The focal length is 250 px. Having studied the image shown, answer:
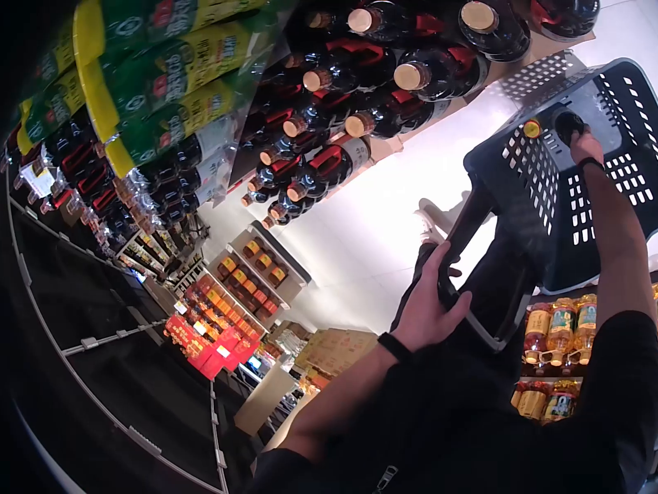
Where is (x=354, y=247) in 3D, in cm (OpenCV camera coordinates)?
(19.1, 0.2, 189.4)

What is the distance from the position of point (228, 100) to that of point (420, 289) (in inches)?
15.56

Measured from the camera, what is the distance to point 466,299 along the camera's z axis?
31.9 cm

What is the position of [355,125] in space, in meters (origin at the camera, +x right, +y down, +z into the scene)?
(0.031, -0.165, 0.314)

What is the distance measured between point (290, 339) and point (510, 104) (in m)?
4.935

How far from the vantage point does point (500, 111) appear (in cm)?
69.2

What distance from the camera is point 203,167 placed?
462mm

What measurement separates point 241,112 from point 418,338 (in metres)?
0.474

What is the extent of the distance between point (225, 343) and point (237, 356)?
21.3 centimetres

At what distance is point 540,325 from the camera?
2.943 feet

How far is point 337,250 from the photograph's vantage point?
6.839ft

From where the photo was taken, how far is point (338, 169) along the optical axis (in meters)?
0.555

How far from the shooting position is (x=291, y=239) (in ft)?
8.092

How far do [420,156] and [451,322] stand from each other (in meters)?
0.988

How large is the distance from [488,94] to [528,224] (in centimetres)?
61.2

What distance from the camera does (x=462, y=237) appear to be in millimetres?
358

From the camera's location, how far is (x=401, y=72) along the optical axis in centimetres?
22.0

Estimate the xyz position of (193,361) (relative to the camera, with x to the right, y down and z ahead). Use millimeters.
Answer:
(-1623, 1268, 2401)
